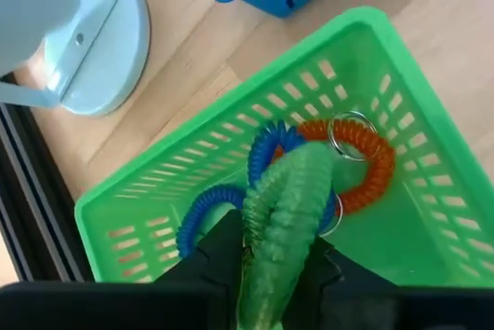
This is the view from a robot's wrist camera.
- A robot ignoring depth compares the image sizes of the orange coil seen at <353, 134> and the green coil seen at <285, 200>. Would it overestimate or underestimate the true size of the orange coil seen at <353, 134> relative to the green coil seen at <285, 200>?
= underestimate
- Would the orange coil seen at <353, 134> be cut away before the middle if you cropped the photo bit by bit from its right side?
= yes
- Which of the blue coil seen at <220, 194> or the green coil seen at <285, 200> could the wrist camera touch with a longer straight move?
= the blue coil
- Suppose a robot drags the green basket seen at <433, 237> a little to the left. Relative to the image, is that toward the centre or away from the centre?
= toward the centre
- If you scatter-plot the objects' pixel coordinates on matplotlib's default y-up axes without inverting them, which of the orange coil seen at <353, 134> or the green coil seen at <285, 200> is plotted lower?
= the orange coil
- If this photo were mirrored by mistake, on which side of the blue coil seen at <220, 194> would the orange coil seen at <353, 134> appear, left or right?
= left
